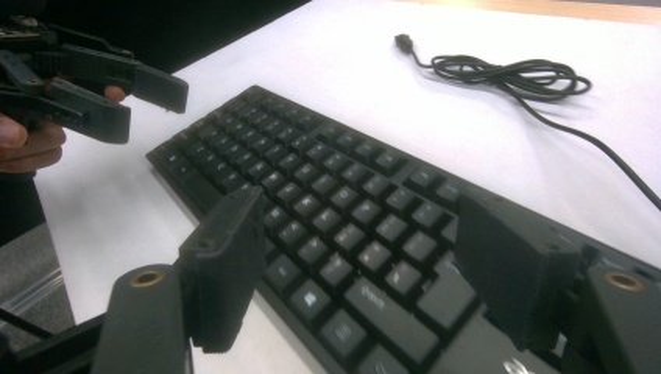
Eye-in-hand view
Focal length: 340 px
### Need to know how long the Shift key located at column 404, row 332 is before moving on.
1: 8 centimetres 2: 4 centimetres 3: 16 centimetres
2

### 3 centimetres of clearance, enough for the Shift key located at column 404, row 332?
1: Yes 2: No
1

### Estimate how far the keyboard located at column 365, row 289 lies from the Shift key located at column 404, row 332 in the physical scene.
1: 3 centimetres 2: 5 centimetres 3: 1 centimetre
1

